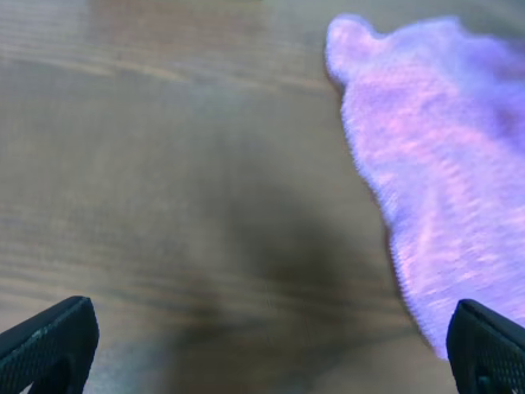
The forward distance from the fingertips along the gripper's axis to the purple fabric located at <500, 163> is 0.203 m.
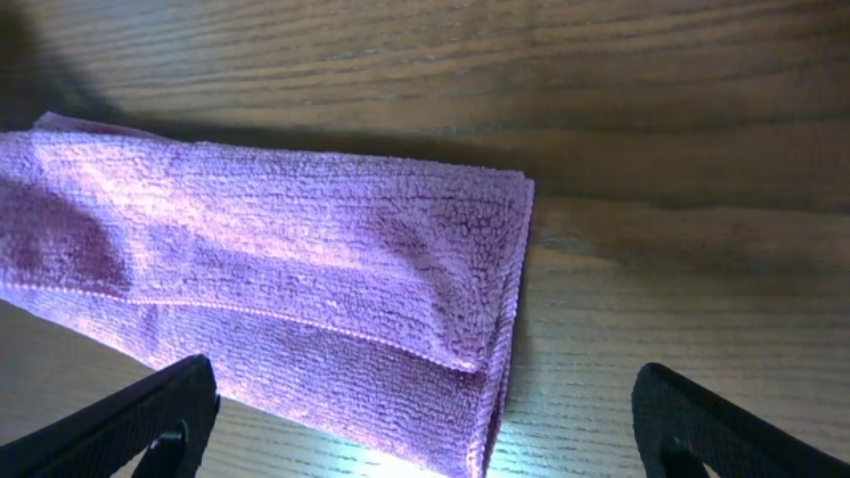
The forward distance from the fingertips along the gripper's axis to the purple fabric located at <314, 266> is 0.078 m.
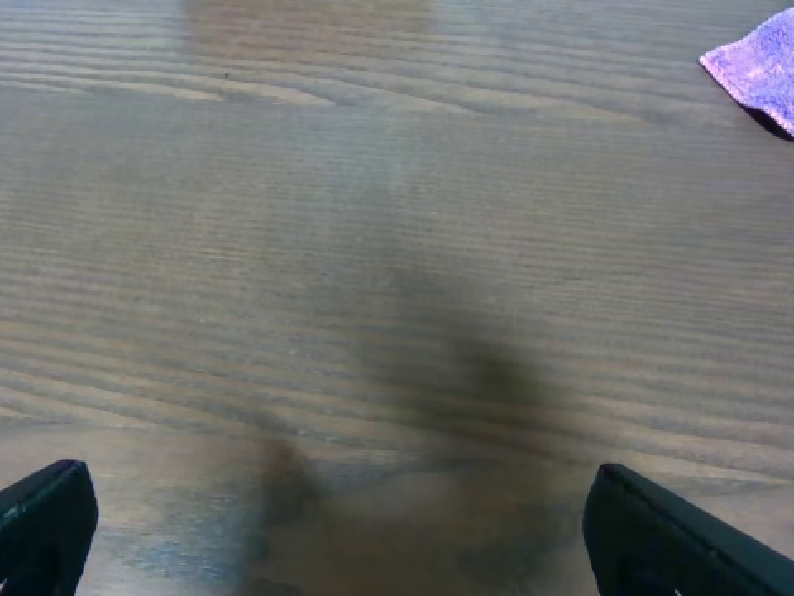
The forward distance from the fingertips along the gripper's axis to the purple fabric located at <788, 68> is 0.234 m.
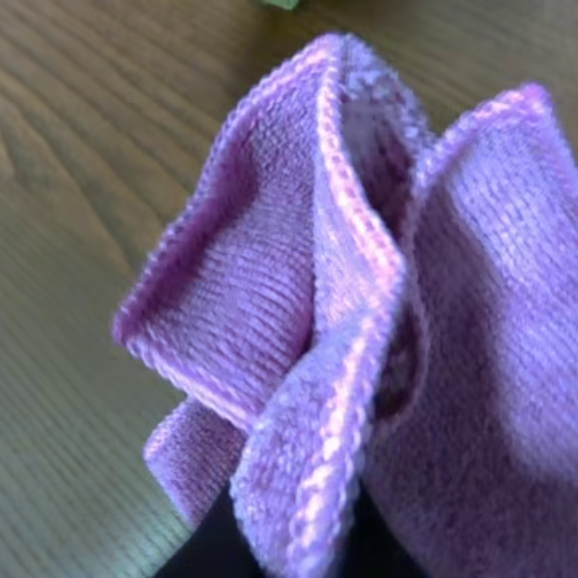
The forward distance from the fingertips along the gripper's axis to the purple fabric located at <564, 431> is 0.031 m.
